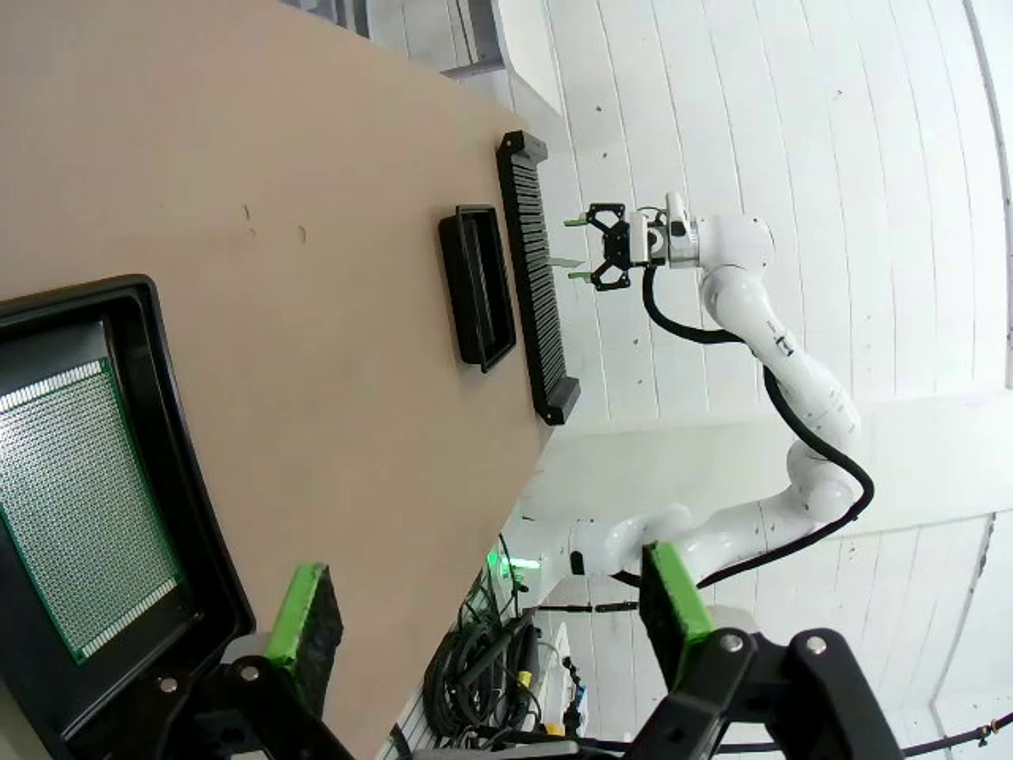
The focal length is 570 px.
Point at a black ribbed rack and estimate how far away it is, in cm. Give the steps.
Location: (523, 151)
Endpoints: (518, 132), (558, 423)
Apparent span = sqrt((558 - 518)^2 + (423 - 132)^2) = 294 px
True span ≈ 47.5 cm
Depth = focal length * true span / apparent span = 570 * 47.5 / 294 = 92.1 cm
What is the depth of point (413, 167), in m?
0.554
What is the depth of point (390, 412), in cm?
48.6
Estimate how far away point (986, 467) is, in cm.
170.3
